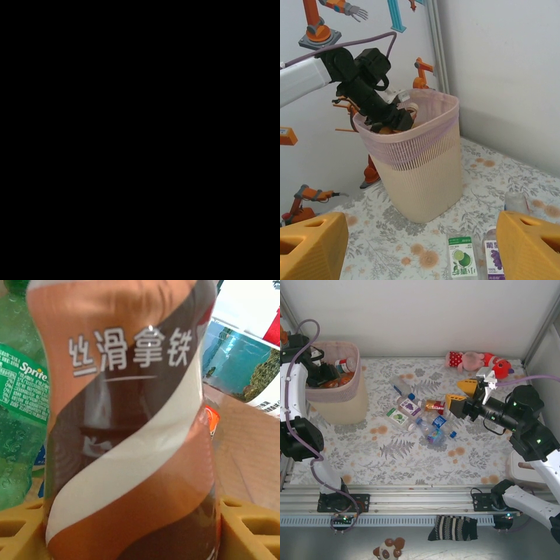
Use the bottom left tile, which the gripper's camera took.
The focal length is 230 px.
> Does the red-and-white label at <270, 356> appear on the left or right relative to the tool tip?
right
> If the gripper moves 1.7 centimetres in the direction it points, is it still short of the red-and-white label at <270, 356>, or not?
yes
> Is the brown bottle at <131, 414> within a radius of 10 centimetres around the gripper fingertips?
yes
